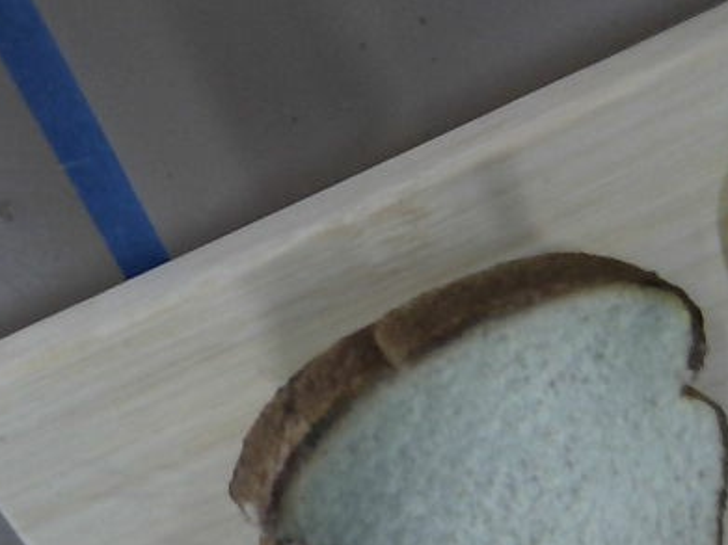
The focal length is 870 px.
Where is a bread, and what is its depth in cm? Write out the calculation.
Position in the image: (509, 445)
Opposite edges: (233, 479), (725, 483)
Span in pixels = √((725 - 233)² + (483 - 479)²) = 492 px
Physical span ≈ 10.0 cm
Depth = focal length × physical span / span in pixels = 870 × 10.0 / 492 = 17.7 cm
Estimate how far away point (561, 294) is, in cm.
15.6
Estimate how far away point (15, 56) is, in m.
0.153
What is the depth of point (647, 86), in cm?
15.4
